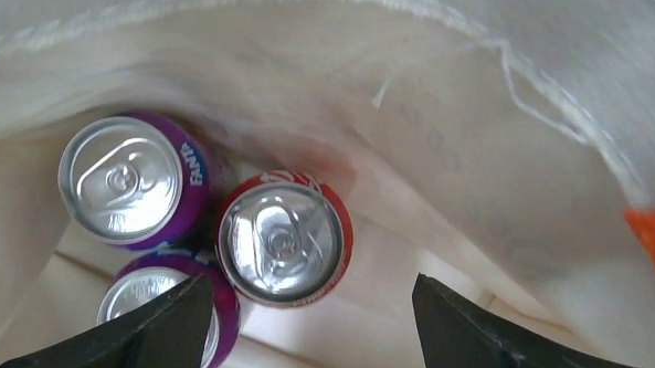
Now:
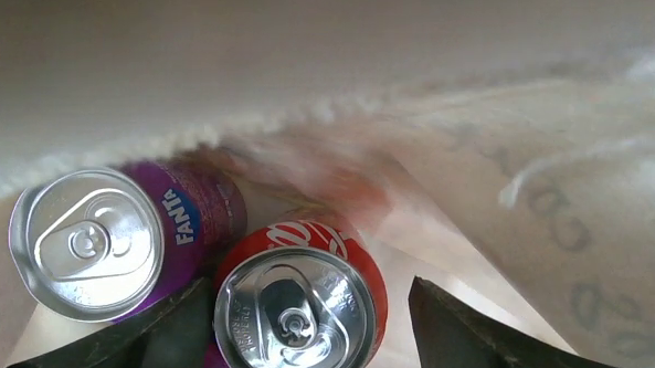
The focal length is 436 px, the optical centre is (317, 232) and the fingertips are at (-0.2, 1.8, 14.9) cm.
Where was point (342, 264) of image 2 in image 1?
[318, 197]
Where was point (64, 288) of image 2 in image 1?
[100, 216]
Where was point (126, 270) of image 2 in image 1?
[150, 202]
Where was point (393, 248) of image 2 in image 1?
[360, 215]
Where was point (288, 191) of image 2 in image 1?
[271, 163]
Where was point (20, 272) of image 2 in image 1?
[65, 202]
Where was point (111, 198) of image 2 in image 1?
[141, 146]
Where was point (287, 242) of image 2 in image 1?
[276, 181]
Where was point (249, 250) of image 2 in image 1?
[246, 187]
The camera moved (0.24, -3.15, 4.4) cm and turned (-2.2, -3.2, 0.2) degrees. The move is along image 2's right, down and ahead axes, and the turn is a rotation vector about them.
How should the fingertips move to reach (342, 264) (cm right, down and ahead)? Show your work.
Match in image 1: (318, 197)
Lens distortion: small
Corrected for the turn = (318, 197) rotated by (2.2, 3.2, -0.2) degrees = (342, 180)
Disparity in y = 180 - 264 = -84 px
Pixels from centre = 180 - 232 = -52 px
Depth = (focal length * move down - pixels from centre * move ahead) / disparity = (436 * (-3.15) - (-52) * 4.4) / (-84) = (-1373.4 - (-228.8)) / (-84) = -1144.6 / (-84) = 13.6 cm
Right of the camera = (x - centre x) * depth / focal length = (342 - 317) * 13.6 / 436 = 0.8 cm
Down from the camera = (y - centre y) * depth / focal length = (264 - 232) * 13.6 / 436 = 1.0 cm
Offset = (right, down, depth) - fingertips = (0.8, 1.0, 13.6) - (-0.2, 1.8, 14.9) = (1.0, -0.8, -1.3) cm
Between the fingers? maybe
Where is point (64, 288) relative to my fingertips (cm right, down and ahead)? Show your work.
Match in image 1: (100, 216)
Lens distortion: small
Corrected for the turn = (100, 216) rotated by (2.2, 3.2, -0.2) degrees = (129, 201)
Disparity in y = 201 - 288 = -87 px
Pixels from centre = 201 - 232 = -31 px
Depth = (focal length * move down - pixels from centre * move ahead) / disparity = (436 * (-3.15) - (-31) * 4.4) / (-87) = (-1373.4 - (-136.4)) / (-87) = -1237 / (-87) = 14.2 cm
Right of the camera = (x - centre x) * depth / focal length = (64 - 317) * 14.2 / 436 = -8.2 cm
Down from the camera = (y - centre y) * depth / focal length = (288 - 232) * 14.2 / 436 = 1.8 cm
Offset = (right, down, depth) - fingertips = (-8.2, 1.8, 14.2) - (-0.2, 1.8, 14.9) = (-8.0, 0.0, -0.7) cm
Between the fingers? no
